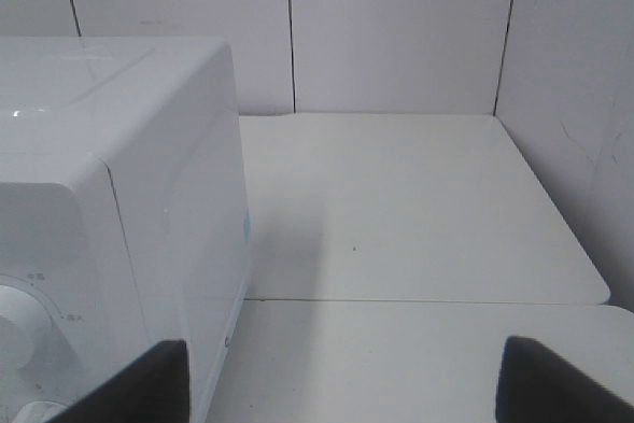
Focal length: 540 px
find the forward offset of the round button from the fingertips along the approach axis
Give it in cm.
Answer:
11.3 centimetres
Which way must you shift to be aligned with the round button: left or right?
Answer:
left
